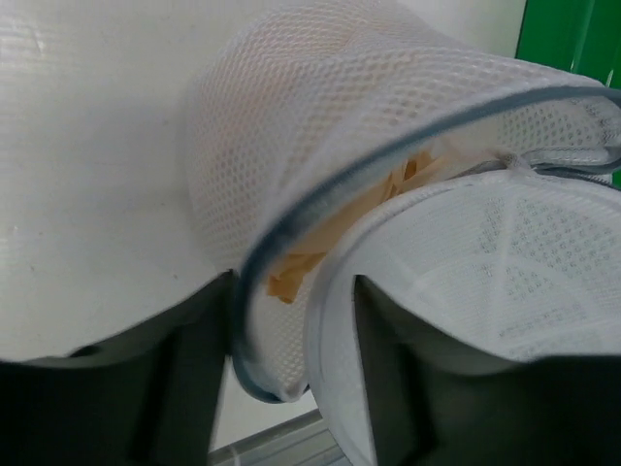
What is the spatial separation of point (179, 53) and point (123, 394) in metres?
0.20

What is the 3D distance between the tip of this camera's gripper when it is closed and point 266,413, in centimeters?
23.8

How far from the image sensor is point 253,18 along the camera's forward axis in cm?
23.1

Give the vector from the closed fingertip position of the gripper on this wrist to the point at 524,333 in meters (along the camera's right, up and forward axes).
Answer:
(0.098, -0.024, 0.012)

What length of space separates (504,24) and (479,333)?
325mm

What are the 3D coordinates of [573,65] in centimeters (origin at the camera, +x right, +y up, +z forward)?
(22.9, 14.7, 32.4)

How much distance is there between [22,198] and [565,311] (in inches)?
10.44

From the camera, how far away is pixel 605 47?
1.500 feet

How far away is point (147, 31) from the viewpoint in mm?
204

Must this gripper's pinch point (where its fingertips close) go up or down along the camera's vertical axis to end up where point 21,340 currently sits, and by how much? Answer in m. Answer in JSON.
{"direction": "down", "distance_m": 0.042}

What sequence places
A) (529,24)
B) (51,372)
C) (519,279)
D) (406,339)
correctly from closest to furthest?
(51,372) → (406,339) → (519,279) → (529,24)

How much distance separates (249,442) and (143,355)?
0.31m

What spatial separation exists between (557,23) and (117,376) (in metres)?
0.42

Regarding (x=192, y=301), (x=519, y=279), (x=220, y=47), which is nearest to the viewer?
(x=192, y=301)

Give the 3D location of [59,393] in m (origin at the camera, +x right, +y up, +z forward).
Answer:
(-0.032, -0.020, 0.048)

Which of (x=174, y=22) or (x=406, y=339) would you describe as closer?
(x=406, y=339)

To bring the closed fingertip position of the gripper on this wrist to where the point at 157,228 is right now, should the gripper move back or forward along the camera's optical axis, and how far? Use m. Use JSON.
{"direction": "forward", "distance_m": 0.089}

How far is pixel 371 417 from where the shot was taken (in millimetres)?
116

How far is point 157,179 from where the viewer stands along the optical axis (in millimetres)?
230

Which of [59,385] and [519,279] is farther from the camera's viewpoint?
[519,279]

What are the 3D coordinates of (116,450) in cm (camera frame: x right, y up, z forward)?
(-3.4, -3.8, 6.6)

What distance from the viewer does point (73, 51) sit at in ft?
0.62

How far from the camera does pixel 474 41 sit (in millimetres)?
339

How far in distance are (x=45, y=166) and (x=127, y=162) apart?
40 millimetres

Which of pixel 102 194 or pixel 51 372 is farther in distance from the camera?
pixel 102 194

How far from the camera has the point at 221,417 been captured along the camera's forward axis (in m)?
0.31

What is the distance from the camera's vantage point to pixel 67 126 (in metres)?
0.20
